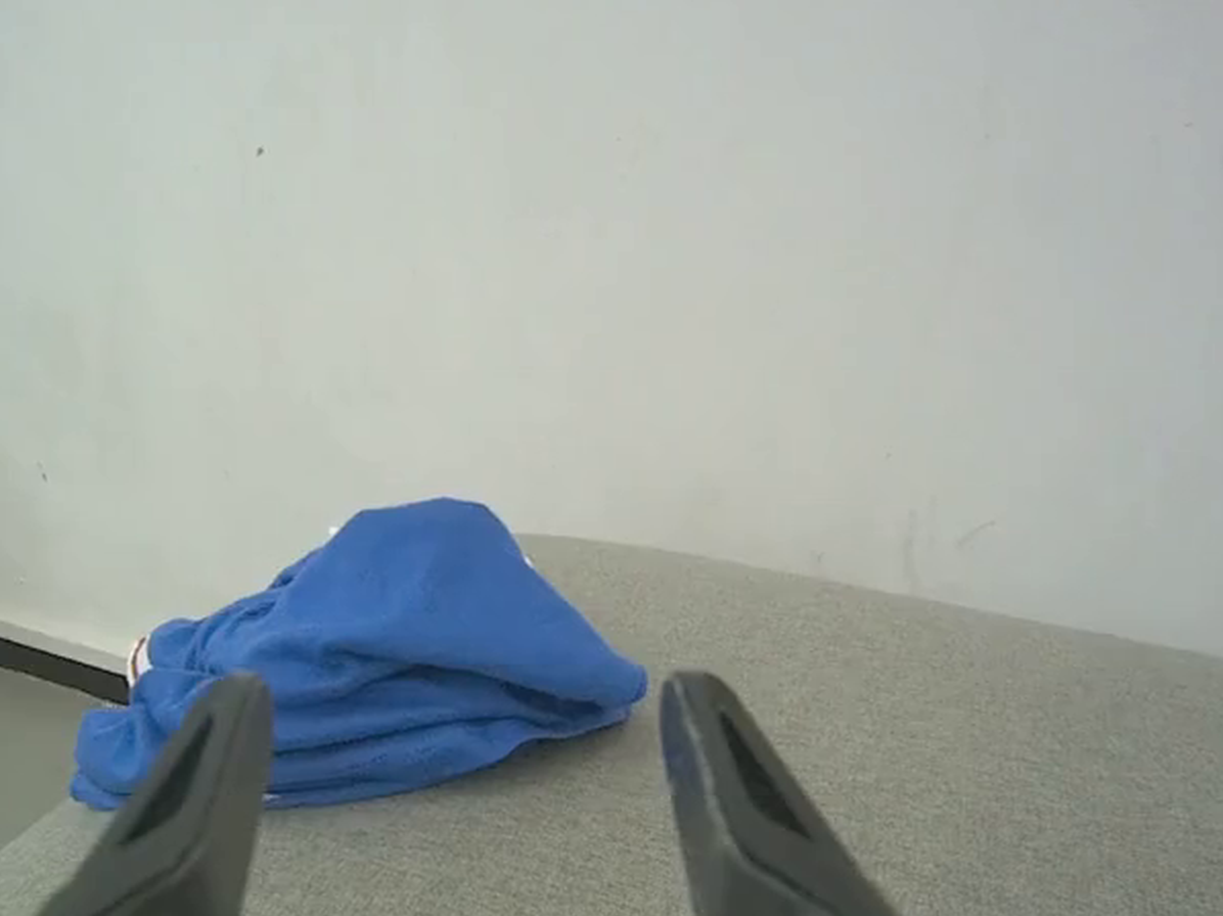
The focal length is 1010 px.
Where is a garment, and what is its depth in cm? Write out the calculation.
Location: (430, 661)
Edges: (301, 561), (378, 794)
Size in pixels = sqrt((378 - 301)**2 + (794 - 561)**2) = 245 px
Real size ~ 9.0 cm
Distance from the camera = focal length * real size / size in pixels = 1010 * 9.0 / 245 = 37.1 cm
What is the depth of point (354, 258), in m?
0.772
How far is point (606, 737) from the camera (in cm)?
40.0
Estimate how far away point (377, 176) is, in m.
0.737
